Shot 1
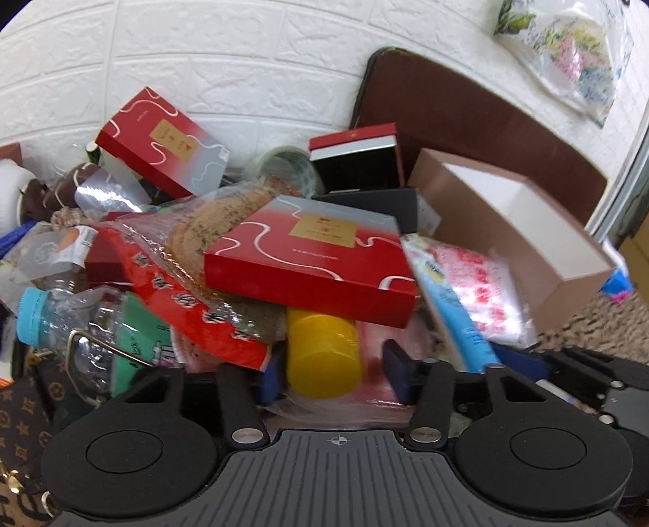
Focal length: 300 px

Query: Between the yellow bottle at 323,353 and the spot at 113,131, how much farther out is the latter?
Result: 6.5 cm
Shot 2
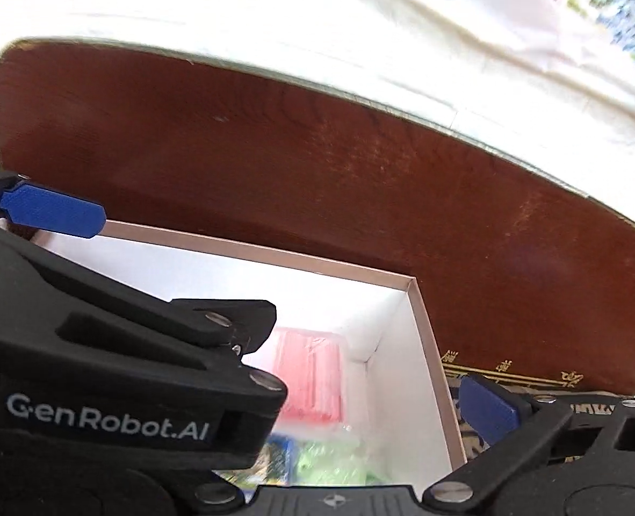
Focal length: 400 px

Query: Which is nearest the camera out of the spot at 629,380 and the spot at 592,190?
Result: the spot at 592,190
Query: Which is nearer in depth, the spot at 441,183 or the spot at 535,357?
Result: the spot at 441,183
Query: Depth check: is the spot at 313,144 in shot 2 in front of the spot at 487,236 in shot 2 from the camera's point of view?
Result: yes
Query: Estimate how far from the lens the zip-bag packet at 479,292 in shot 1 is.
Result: 23.4 cm
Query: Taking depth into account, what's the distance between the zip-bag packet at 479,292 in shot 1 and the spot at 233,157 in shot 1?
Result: 31.9 cm
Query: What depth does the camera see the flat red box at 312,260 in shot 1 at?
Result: 14.6 cm
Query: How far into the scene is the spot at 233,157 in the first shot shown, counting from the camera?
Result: 34.9 cm
